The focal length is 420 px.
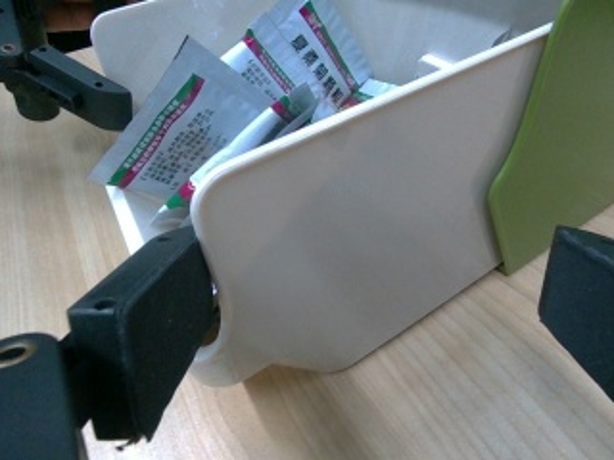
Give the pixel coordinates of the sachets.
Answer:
(208,115)

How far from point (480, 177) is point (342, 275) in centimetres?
5.5

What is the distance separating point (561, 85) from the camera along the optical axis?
12.0 cm

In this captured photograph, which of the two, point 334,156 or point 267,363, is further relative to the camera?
point 267,363

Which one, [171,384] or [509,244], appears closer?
[171,384]

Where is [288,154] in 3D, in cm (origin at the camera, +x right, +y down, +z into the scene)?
(-0.3, -1.5, 8.3)

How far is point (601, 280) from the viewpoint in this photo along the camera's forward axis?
0.07 m

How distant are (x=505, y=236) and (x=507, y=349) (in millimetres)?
47

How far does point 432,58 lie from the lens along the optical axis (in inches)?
7.44

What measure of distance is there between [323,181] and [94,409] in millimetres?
58

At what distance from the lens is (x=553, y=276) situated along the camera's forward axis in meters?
0.09

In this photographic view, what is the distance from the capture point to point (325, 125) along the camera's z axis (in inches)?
3.29

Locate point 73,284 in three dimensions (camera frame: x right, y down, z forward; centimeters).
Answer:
(-12.1, 2.9, 22.6)

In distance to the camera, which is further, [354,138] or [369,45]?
[369,45]

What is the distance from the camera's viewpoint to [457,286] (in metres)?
0.17

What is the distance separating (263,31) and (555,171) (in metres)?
0.14

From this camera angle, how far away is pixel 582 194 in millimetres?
178

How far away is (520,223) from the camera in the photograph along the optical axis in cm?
15.8
